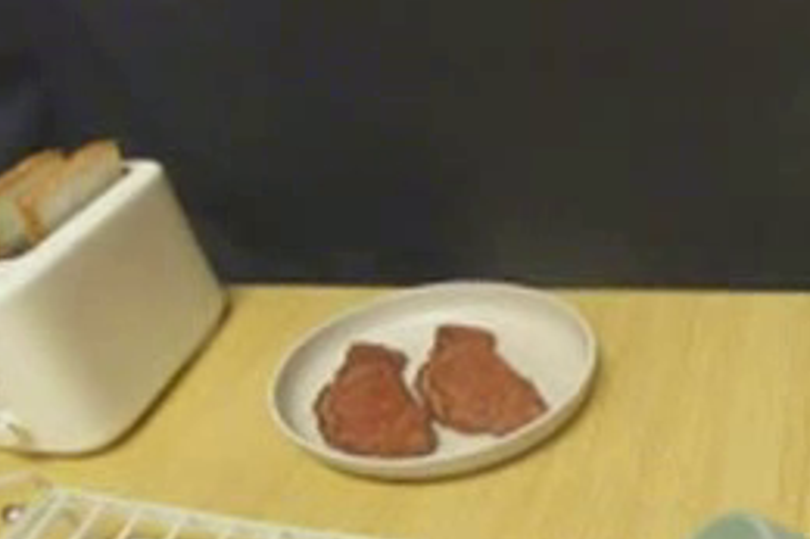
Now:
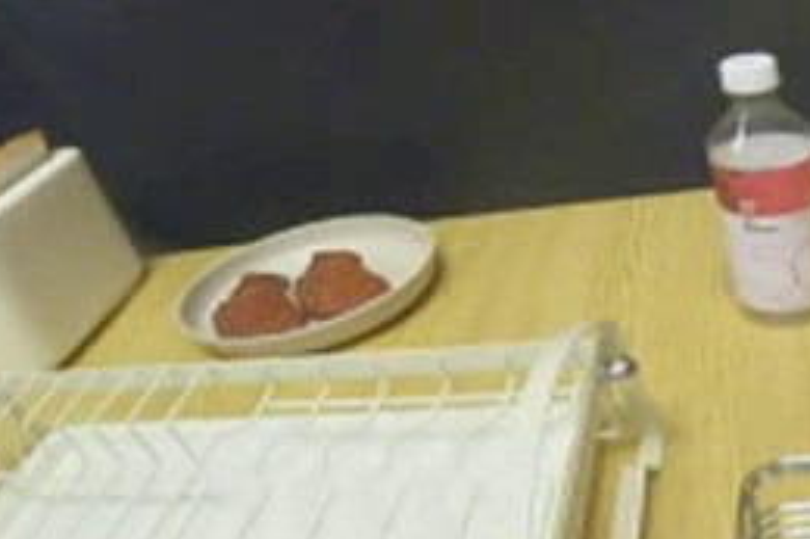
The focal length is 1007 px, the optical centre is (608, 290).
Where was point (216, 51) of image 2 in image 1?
[342, 53]
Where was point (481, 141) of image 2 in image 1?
[645, 197]
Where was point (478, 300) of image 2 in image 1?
[645, 427]
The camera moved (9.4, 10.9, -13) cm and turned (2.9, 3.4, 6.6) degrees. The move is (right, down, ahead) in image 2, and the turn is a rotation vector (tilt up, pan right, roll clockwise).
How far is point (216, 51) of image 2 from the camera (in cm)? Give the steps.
Match in image 1: (342, 53)
Lens distortion: too large to triangulate
Depth ≈ 83.1 cm
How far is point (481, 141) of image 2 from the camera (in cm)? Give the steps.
Match in image 1: (645, 197)
Lens distortion: too large to triangulate
Depth ≈ 85.7 cm
